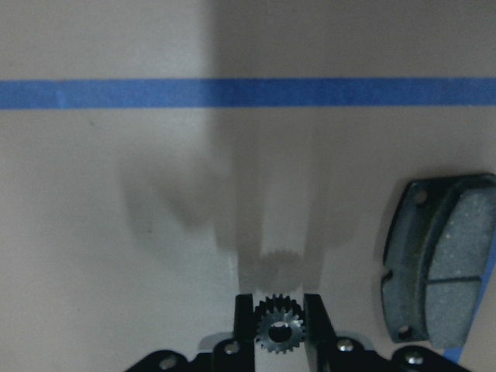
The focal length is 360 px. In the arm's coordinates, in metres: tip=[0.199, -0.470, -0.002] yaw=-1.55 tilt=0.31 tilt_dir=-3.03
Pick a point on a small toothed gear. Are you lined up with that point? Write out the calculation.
Small toothed gear: pixel (277, 332)
Where the gripper would land: (277, 316)
Gap right in the picture ~ -0.001 m
Gap up in the picture ~ 0.001 m
Picture right, in the arm's axes = (cos(yaw), sin(yaw)) = (cos(-1.55), sin(-1.55)) = (0.021, -1.000)
Picture up, in the arm's axes = (-sin(yaw), cos(yaw)) = (1.000, 0.021)
Move = gap right * picture right + gap up * picture up = -0.001 * (0.021, -1.000) + 0.001 * (1.000, 0.021) = (0.001, 0.001) m
New position = tip + move = (0.199, -0.470) + (0.001, 0.001) = (0.200, -0.469) m
Length of the move = sqrt(0.001**2 + 0.001**2) = 0.001 m
Lined up (within 0.02 m)? 0.001 < 0.02, so yes
